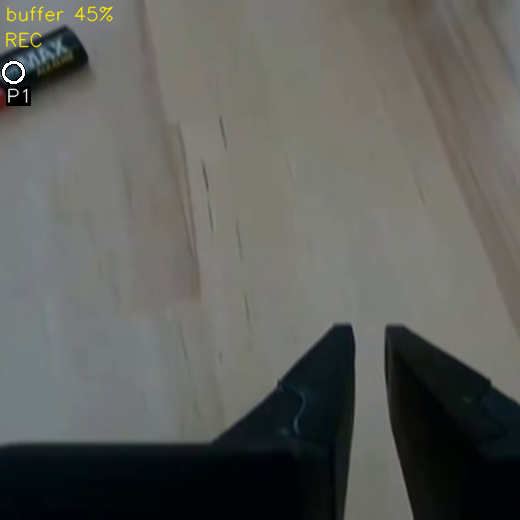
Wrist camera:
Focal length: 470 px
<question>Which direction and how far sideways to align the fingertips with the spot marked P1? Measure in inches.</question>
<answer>4.9 inches to the left</answer>
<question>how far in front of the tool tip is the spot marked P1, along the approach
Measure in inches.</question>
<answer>3.4 inches</answer>
